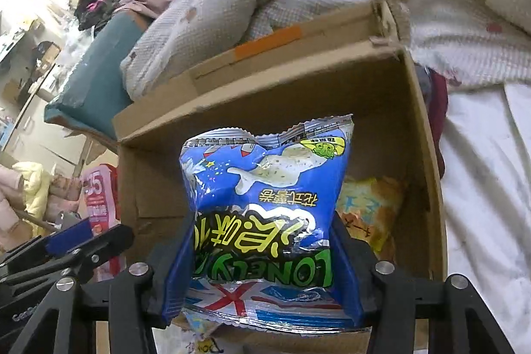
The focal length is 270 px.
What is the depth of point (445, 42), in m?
0.25
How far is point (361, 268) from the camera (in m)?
0.08
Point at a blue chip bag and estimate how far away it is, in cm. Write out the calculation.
Position in the image: (267, 208)
Opposite edges: (193, 216), (336, 201)
Span in the image = √((336 − 193)² + (216 − 201)²) = 144 px
True span ≈ 5.9 cm
Depth = focal length × true span / span in the image = 270 × 5.9 / 144 = 11.1 cm
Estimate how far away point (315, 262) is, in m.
0.09
